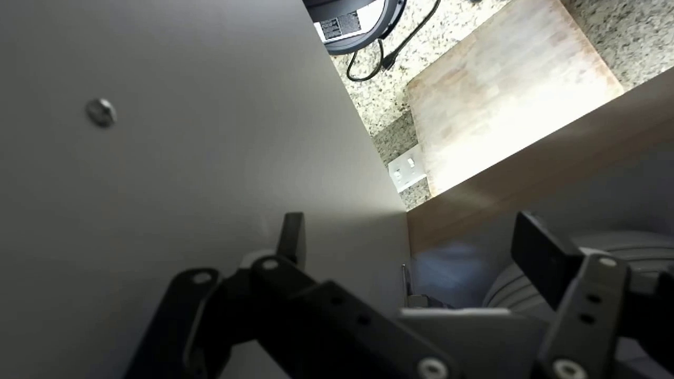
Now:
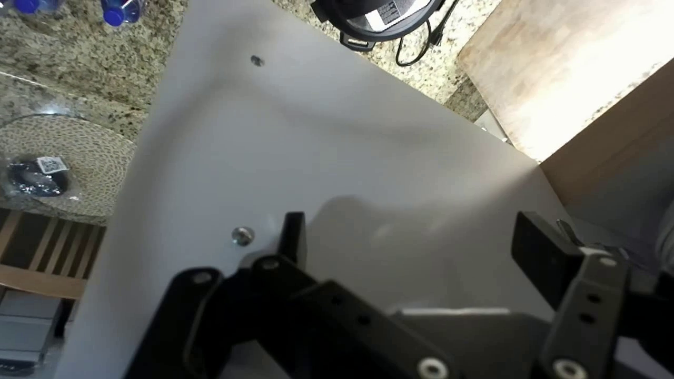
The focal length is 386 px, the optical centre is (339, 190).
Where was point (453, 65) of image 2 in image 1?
[401, 92]
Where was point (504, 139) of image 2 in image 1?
[424, 175]
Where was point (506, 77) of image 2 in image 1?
[439, 118]
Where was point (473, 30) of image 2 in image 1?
[424, 65]
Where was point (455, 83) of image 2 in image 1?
[400, 109]
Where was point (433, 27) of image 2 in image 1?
[386, 52]
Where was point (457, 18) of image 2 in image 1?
[411, 50]
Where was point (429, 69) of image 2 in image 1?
[379, 90]
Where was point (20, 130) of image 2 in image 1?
out of view
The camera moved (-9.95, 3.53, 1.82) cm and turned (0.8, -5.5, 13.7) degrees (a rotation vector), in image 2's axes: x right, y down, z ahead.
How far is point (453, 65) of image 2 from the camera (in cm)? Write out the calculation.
Match in image 1: (401, 92)
Lens distortion: small
Without the rotation = (401, 92) rotated by (-0.8, 5.5, -13.7) degrees = (414, 80)
Parallax in x = 414 - 453 = -39 px
Pixels from centre = 414 - 339 = 75 px
Depth = (focal length * move right - pixels from centre * move ahead) / parallax = (386 * (-9.95) - 75 * 1.82) / (-39) = (-3840.7 - 136.5) / (-39) = -3977.2 / (-39) = 102.0 cm
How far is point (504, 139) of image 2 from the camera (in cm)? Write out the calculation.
Match in image 1: (424, 175)
Lens distortion: small
Without the rotation = (424, 175) rotated by (-0.8, 5.5, -13.7) degrees = (458, 155)
Parallax in x = 458 - 504 = -46 px
Pixels from centre = 458 - 339 = 119 px
Depth = (focal length * move right - pixels from centre * move ahead) / parallax = (386 * (-9.95) - 119 * 1.82) / (-46) = (-3840.7 - 216.58) / (-46) = -4057.28 / (-46) = 88.2 cm
